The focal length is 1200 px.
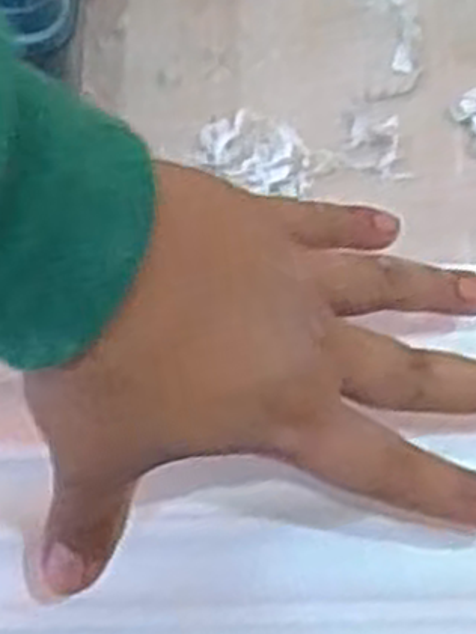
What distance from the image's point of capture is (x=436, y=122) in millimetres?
509

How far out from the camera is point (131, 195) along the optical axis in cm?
28.8

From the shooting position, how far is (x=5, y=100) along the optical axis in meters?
0.262

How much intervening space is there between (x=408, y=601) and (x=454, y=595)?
0.015 m

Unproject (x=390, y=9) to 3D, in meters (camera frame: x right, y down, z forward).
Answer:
(0.069, -0.140, 0.533)

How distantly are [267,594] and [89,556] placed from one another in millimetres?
62

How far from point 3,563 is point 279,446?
115 millimetres

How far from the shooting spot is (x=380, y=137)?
501mm

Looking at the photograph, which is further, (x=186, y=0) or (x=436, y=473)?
(x=186, y=0)

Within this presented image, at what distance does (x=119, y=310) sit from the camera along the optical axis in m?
0.299

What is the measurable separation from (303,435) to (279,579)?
0.245 ft

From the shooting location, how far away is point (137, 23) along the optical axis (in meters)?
0.530

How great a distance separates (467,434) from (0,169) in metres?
0.216

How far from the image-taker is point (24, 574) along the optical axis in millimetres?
403

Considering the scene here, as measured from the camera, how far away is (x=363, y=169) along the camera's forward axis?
1.625 ft

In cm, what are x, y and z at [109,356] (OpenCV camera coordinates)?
(-3.3, 1.0, 30.7)

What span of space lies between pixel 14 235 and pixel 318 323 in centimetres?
11.3

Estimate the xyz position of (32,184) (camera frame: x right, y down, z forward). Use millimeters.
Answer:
(-46, -30, 267)

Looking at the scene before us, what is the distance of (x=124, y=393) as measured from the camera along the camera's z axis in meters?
0.313
